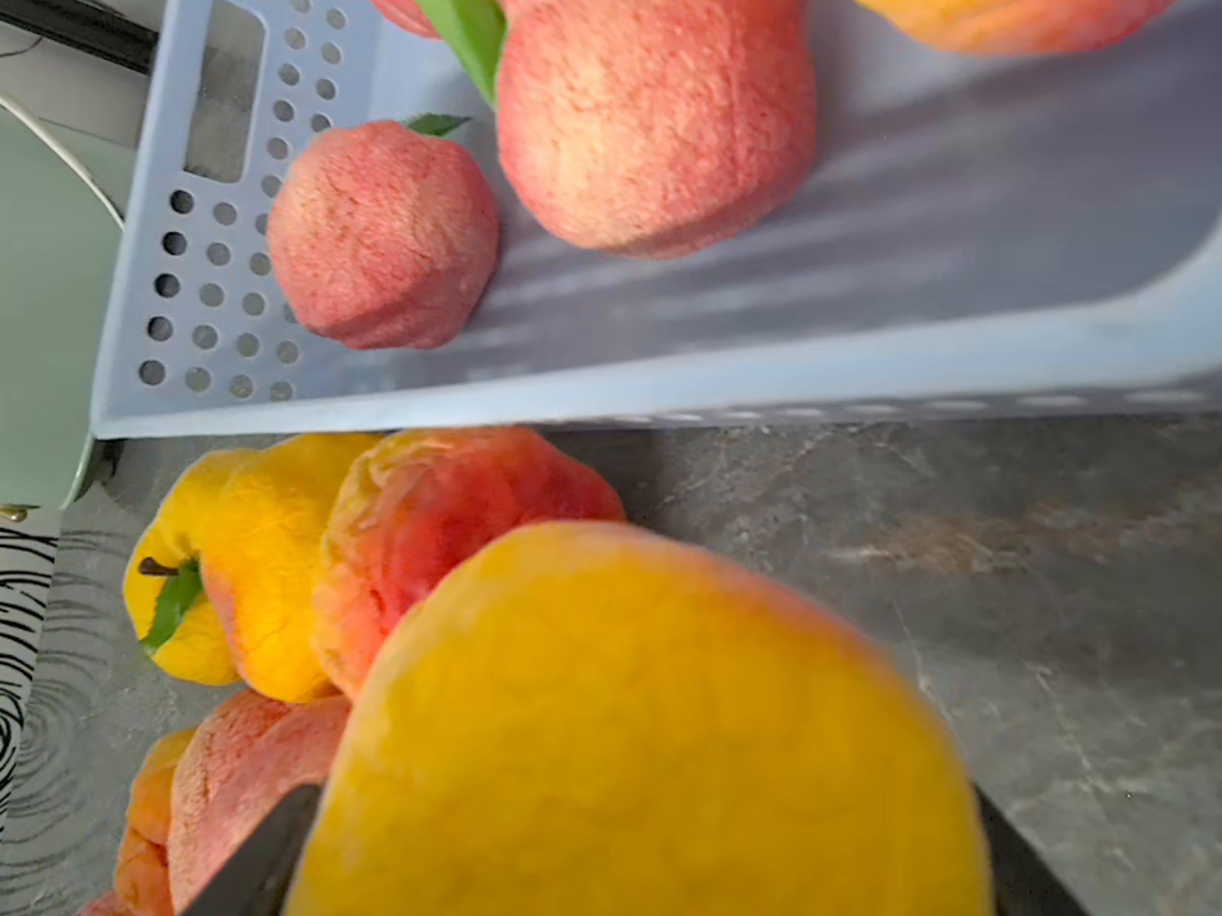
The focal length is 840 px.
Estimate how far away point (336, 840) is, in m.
0.07
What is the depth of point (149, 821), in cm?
26.5
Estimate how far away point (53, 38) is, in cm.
72.1
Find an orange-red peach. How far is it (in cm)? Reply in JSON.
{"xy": [659, 68], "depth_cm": 14.4}
